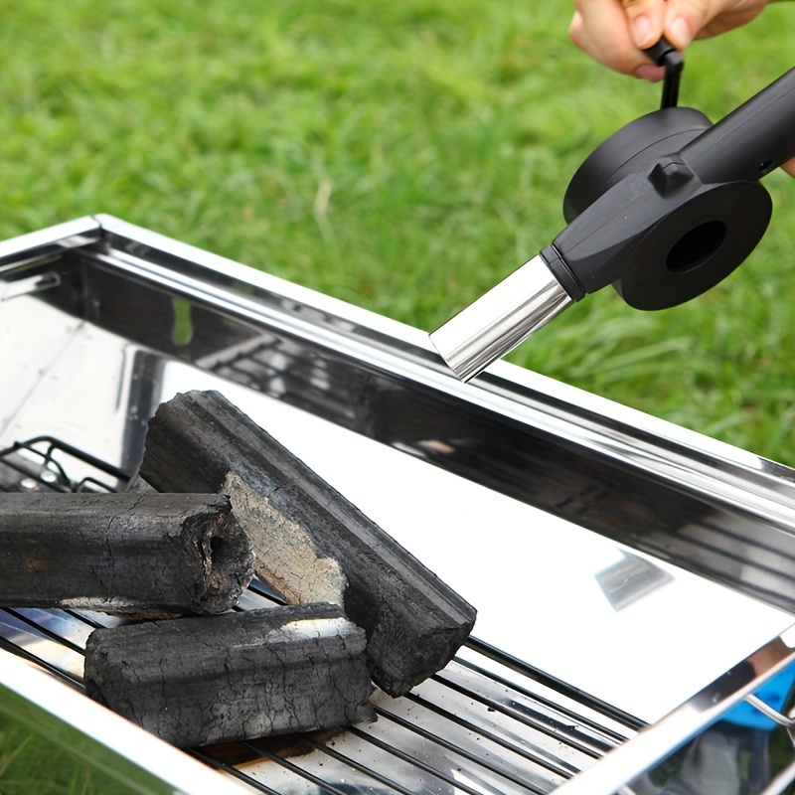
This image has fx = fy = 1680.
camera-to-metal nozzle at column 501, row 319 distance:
67.4 cm
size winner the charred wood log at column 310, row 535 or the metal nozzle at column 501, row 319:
the charred wood log
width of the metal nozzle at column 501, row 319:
2.4 cm
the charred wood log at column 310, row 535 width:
4.9 cm
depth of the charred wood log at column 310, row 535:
71.8 cm
